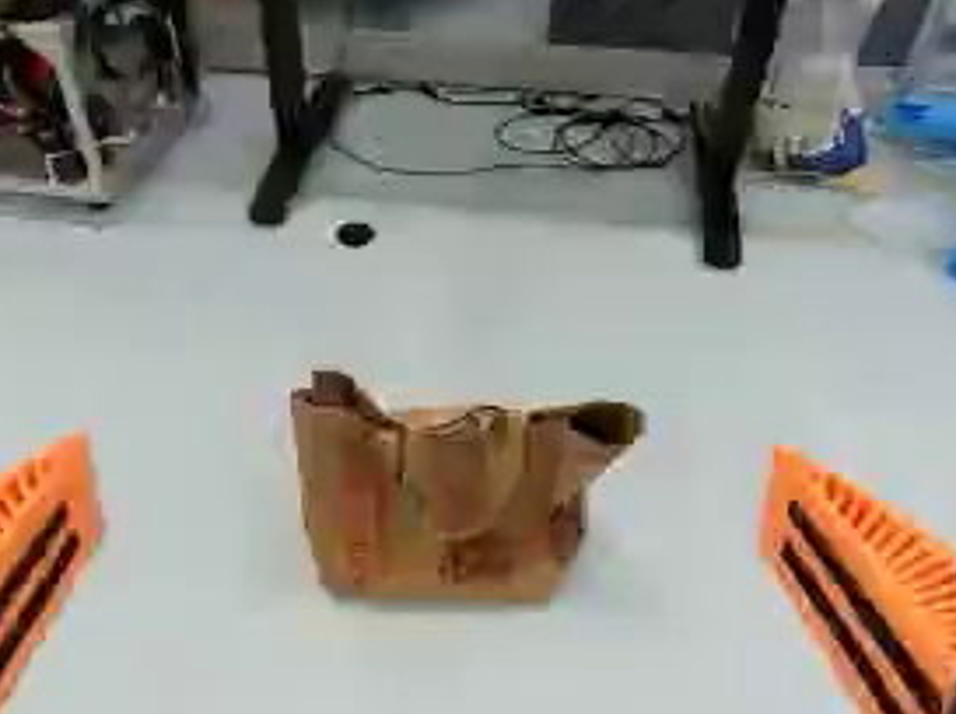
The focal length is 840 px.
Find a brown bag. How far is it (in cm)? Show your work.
Pixel: (453, 502)
Edge pixels: (303, 479), (582, 510)
Apparent size = √((582 − 303)² + (510 − 479)²) = 281 px
Physical size ≈ 33.6 cm
Depth = focal length × physical size / apparent size = 840 × 33.6 / 281 = 100.4 cm
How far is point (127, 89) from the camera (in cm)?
161.9
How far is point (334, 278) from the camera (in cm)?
151.5
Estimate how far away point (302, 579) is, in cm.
107.5
